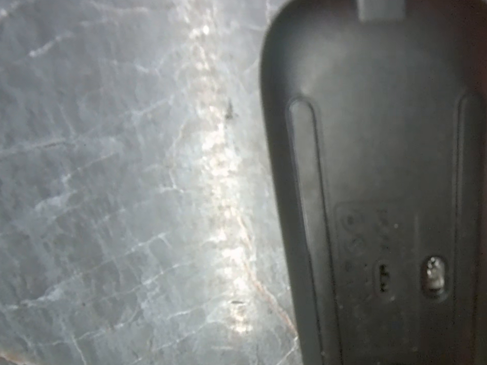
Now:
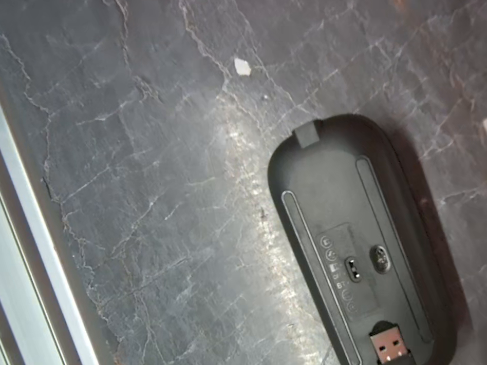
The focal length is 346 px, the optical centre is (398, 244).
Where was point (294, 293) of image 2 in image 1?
[254, 258]
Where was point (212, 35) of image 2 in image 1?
out of view
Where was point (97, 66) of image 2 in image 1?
out of view
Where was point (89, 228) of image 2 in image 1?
out of view
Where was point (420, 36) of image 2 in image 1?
out of view
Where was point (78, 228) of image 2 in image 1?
out of view
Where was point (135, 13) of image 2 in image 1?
out of view
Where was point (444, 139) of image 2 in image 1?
out of view
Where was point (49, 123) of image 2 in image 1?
out of view
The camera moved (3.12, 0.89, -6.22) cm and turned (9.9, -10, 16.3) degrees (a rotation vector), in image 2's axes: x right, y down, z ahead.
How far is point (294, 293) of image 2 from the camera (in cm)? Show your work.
Match in image 1: (254, 258)
Lens distortion: small
With the camera's turn undone = (254, 258) rotated by (-9.9, 10, -16.3) degrees = (334, 347)
Disparity in y = 347 - 293 = 54 px
Pixels from centre = 347 - 244 = 103 px
Depth = (focal length * move down - pixels from centre * move ahead) / disparity = (346 * 0.89 - 103 * (-6.22)) / 54 = (307.94 - (-640.66)) / 54 = 948.6 / 54 = 17.6 cm
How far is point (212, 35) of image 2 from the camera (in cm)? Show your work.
Match in image 1: out of view, so can't triangulate
Estimated depth ≈ 15.8 cm
